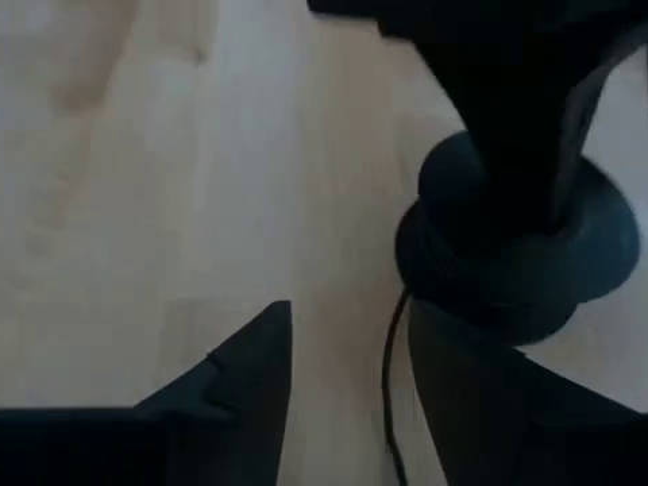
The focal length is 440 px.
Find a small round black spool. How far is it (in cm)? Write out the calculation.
Location: (512, 282)
Endpoints: (418, 188), (617, 286)
Apparent size = √((617 − 418)² + (286 − 188)²) = 222 px
Real size ≈ 6.3 cm
Distance = focal length × real size ÷ apparent size = 440 × 6.3 ÷ 222 = 12.5 cm
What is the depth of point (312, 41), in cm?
24.2
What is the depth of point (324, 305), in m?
0.152
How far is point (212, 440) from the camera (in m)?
0.046
